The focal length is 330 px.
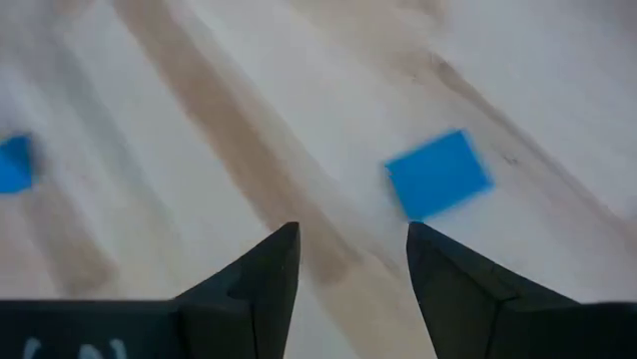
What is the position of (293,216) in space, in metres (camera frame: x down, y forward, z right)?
(0.020, 0.178, -0.013)

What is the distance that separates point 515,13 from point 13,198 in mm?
339

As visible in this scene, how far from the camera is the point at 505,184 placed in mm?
155

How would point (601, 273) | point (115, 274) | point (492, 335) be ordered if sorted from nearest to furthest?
point (492, 335) → point (601, 273) → point (115, 274)

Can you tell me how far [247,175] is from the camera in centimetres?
18.9

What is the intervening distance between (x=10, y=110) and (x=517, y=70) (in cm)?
34.2

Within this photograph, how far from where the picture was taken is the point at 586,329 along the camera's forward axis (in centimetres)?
4.1

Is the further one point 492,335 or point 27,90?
point 27,90

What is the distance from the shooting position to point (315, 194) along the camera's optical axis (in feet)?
0.582

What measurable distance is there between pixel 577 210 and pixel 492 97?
2.61 inches

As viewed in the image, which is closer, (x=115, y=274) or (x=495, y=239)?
(x=495, y=239)

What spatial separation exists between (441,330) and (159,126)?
199mm

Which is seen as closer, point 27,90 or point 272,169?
point 272,169

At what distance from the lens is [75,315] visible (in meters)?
0.035

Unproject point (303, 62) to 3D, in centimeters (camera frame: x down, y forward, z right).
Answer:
(-6.9, 19.3, -0.8)

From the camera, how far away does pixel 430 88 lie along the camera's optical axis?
172mm

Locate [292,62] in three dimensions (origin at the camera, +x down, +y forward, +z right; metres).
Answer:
(-0.070, 0.195, -0.015)

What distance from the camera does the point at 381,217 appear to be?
16.7 centimetres

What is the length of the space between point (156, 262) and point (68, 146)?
0.110m

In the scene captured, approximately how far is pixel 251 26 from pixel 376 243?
0.504 ft

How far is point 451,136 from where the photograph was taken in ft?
0.479

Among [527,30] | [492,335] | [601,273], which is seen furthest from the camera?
[527,30]

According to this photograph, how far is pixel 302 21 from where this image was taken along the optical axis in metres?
0.198
